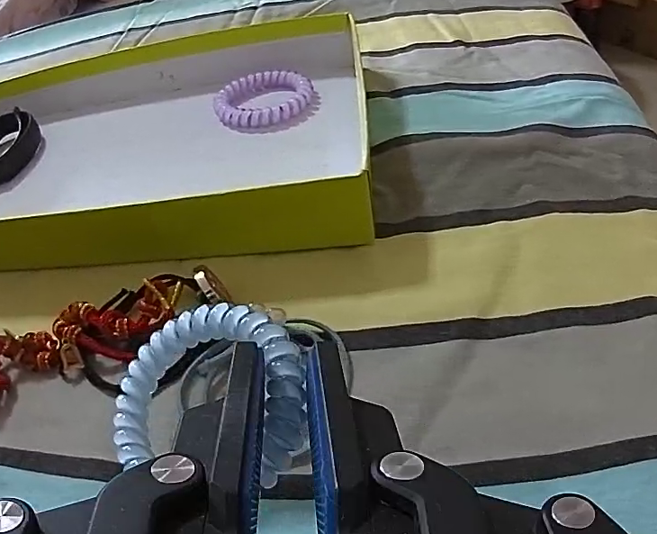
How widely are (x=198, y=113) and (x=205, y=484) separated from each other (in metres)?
0.250

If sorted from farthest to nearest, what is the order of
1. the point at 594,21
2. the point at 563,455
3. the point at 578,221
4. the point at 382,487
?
1. the point at 594,21
2. the point at 578,221
3. the point at 563,455
4. the point at 382,487

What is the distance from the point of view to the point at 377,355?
179 mm

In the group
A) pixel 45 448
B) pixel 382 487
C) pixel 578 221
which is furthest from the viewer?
pixel 578 221

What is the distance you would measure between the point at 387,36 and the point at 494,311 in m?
0.218

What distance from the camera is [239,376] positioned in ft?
0.352

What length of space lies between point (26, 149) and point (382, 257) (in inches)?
8.59

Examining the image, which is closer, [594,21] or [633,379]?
[633,379]

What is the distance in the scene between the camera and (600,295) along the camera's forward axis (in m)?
0.179

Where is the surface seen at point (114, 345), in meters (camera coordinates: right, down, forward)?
(-0.077, 0.030, 0.190)

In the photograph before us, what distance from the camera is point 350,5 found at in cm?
37.0

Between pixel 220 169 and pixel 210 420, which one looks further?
pixel 220 169

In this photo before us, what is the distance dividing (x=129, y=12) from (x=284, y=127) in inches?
10.99

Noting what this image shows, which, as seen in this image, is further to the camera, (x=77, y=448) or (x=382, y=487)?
(x=77, y=448)

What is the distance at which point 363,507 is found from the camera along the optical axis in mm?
77

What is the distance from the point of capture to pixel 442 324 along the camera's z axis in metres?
0.183

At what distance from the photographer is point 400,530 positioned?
0.243ft

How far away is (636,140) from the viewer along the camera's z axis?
9.00 inches

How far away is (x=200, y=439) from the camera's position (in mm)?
90

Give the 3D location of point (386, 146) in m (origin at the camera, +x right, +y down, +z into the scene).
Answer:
(0.027, -0.055, 0.249)

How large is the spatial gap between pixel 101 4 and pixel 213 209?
84.4 centimetres

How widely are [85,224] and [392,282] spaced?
11.9 centimetres

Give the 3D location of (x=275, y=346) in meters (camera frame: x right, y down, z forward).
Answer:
(-0.012, 0.019, 0.130)
